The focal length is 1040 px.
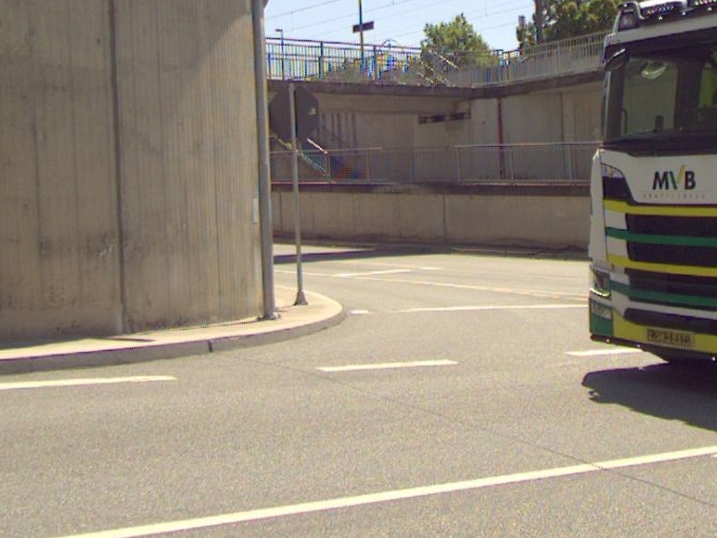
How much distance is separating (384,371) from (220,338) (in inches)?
91.5

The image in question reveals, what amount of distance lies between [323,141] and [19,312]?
39.0 metres

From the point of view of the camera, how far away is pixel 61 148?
10.3 metres

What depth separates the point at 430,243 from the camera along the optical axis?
3758cm

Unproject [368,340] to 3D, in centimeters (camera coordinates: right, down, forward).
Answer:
(10, 81, 1245)

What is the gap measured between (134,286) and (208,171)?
87.4 inches

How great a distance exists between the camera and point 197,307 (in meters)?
12.6

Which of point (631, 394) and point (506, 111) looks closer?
point (631, 394)

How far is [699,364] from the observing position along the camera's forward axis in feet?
34.3

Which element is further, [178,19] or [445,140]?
[445,140]

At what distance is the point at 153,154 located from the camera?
11681mm

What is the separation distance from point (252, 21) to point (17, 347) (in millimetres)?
5711

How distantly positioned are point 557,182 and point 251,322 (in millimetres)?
22341

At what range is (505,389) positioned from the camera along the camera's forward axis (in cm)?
881

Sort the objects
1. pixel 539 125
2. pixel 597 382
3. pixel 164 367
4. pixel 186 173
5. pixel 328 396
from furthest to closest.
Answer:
pixel 539 125, pixel 186 173, pixel 164 367, pixel 597 382, pixel 328 396

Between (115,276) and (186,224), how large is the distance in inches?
60.6

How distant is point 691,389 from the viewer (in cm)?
886

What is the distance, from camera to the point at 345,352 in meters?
11.2

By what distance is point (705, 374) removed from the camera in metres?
9.69

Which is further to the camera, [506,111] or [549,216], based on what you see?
[506,111]

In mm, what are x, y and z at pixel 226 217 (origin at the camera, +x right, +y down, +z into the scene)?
(-1739, -663, 13589)

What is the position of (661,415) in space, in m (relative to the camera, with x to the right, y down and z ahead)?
(2.22, 1.03, 7.80)

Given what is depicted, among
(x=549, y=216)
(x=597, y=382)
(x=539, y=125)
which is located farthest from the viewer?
(x=539, y=125)
